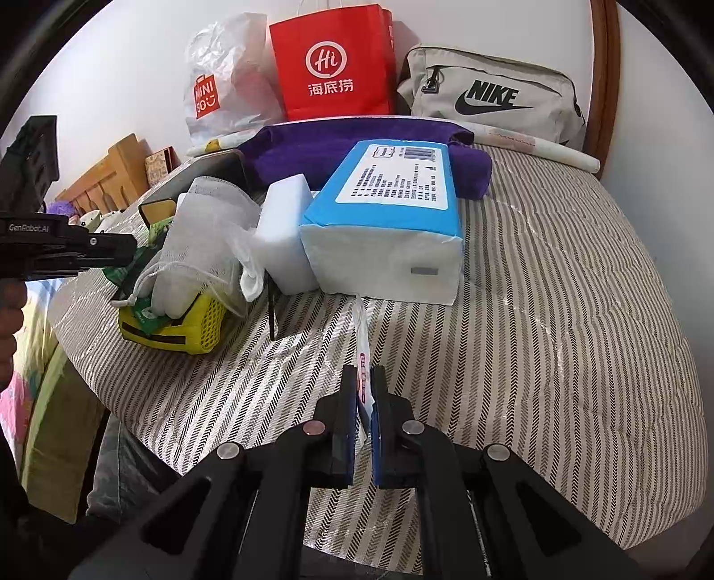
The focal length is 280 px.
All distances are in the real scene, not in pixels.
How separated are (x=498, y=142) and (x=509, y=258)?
0.31 meters

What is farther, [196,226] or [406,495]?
[196,226]

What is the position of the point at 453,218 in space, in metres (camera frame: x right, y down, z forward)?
(0.047, -0.045, 0.134)

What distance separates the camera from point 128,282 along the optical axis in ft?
0.50

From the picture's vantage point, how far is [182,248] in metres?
0.14

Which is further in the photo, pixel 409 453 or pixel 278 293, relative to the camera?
pixel 278 293

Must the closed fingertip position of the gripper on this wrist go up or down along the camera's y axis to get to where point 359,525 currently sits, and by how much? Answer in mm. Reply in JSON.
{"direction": "down", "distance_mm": 67}

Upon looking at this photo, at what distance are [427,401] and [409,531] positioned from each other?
6.9cm

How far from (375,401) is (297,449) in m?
0.04

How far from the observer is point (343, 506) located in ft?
0.34

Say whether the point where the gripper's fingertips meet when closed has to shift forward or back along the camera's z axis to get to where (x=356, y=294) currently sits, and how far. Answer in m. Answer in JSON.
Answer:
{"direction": "forward", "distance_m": 0.050}

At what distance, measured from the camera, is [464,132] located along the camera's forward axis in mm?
319

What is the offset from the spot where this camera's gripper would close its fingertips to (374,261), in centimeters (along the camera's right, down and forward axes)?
(0.5, -6.0, 2.3)

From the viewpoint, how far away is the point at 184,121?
1.988 ft

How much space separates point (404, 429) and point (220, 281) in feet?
0.44

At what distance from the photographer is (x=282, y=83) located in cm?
42.7

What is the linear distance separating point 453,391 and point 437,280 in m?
0.06

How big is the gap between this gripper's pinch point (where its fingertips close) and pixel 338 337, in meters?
0.04

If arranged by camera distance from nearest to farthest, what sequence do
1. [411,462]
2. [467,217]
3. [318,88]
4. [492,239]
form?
[411,462] → [492,239] → [467,217] → [318,88]

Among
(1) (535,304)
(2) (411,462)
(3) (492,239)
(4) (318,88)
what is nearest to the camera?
(2) (411,462)

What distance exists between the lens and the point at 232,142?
1.556 ft

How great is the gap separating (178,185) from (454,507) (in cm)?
32.0

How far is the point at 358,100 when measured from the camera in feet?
1.43

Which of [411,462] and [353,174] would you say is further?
[353,174]

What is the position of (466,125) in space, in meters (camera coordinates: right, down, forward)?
(0.174, -0.301, 0.369)

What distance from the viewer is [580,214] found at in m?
0.24

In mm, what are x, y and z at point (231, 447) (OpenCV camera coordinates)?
(-38, 42, 65)
